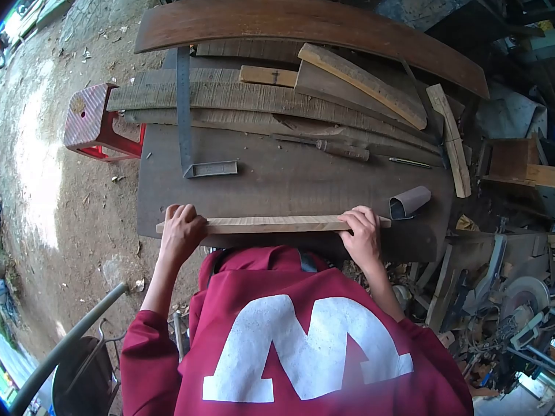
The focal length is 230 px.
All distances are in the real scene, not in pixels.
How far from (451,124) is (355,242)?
1.333 ft

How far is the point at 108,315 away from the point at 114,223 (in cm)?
77.5

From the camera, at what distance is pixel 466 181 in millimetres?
439

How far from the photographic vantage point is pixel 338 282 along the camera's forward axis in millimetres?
297

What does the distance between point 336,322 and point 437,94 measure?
22.32 inches

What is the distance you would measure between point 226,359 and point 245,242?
0.311 metres

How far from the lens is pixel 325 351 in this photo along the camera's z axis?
17.9 cm

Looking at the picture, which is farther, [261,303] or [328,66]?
[328,66]

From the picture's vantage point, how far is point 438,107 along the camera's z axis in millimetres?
420

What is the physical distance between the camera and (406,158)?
47.9cm

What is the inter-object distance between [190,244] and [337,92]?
0.397m

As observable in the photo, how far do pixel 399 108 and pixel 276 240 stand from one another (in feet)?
1.291

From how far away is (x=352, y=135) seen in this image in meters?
0.455

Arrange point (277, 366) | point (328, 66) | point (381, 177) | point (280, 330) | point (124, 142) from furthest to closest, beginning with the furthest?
point (124, 142), point (381, 177), point (328, 66), point (280, 330), point (277, 366)

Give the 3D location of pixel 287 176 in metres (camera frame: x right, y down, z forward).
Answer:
(0.020, -0.067, 0.475)

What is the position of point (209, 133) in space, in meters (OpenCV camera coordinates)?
(-0.148, -0.160, 0.451)

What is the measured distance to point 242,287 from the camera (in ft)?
0.829

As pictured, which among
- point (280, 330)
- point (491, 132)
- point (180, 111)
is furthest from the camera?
point (491, 132)

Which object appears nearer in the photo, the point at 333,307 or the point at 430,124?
the point at 333,307

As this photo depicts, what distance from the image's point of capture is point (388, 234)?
52.7 cm

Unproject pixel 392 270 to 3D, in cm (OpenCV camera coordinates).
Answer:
(80.9, 44.5, 139.7)

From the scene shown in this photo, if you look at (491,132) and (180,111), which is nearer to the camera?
(180,111)

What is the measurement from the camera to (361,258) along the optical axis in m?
0.385
